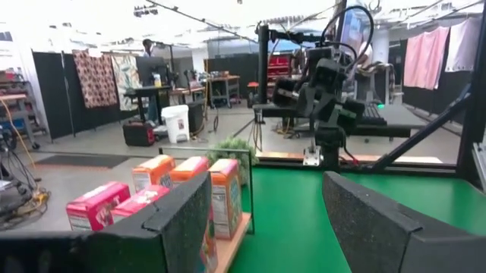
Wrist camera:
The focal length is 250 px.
Operator: Quick sanity check: is the red box seen at (88, 209) closer than 230 millimeters to the end effector tips?
Robot: no
